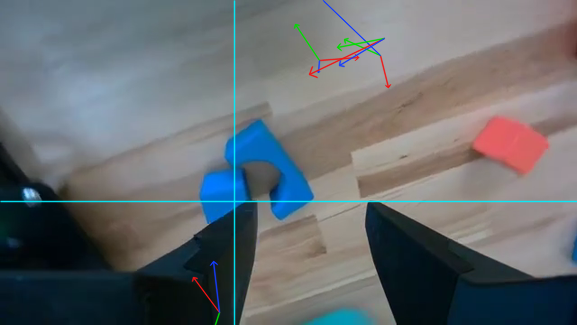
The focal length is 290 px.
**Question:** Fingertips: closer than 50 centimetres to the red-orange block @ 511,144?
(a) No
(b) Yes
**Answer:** b

